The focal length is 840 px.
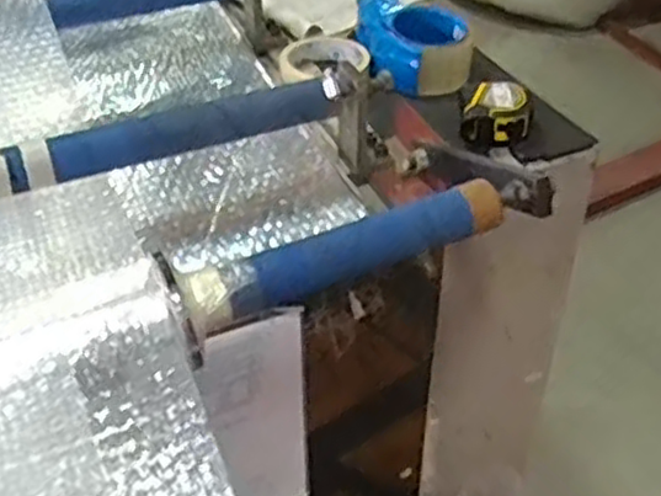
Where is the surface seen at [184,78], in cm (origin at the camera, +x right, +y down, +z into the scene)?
(-15.4, -17.9, 87.7)

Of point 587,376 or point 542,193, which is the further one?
point 587,376

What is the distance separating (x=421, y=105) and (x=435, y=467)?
44.1 centimetres

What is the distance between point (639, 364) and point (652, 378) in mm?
34

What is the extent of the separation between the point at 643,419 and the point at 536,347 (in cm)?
66.6

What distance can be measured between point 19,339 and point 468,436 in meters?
0.653

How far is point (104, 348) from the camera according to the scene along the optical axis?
479mm

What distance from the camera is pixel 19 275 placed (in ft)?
2.089

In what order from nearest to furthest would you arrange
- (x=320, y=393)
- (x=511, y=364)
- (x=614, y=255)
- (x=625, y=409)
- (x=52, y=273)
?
(x=52, y=273), (x=320, y=393), (x=511, y=364), (x=625, y=409), (x=614, y=255)

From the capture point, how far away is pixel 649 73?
7.799ft

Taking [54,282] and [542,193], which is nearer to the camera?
[542,193]

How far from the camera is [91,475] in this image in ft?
1.458

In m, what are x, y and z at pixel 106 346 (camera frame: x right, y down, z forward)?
(-0.128, 0.056, 0.481)

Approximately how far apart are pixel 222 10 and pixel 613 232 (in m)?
1.054

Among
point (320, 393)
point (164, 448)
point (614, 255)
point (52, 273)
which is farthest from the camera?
point (614, 255)

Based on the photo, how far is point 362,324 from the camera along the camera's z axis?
761mm

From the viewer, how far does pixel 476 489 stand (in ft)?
3.539

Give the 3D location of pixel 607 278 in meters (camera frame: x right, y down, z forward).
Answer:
(0.551, 0.061, 1.665)

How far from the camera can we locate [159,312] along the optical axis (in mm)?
494

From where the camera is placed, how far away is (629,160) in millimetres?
1999

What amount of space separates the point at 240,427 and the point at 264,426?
0.023 meters

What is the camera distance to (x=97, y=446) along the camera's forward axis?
0.451m

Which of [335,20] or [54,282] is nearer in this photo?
[54,282]
